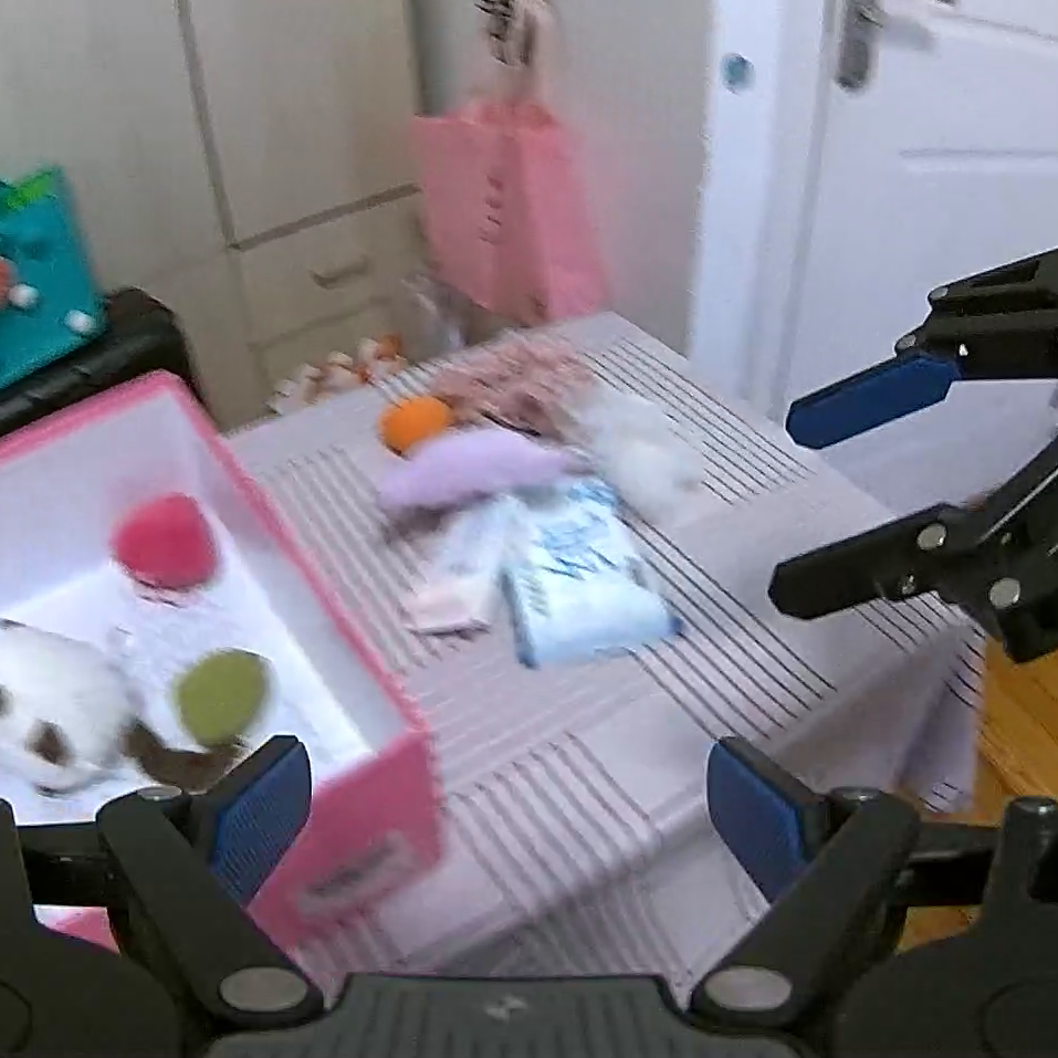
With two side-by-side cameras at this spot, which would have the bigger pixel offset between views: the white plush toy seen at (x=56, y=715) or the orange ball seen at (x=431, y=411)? the white plush toy
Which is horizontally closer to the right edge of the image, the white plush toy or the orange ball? the orange ball
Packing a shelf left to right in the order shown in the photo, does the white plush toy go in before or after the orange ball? before
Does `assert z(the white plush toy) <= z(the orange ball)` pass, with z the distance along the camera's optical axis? yes
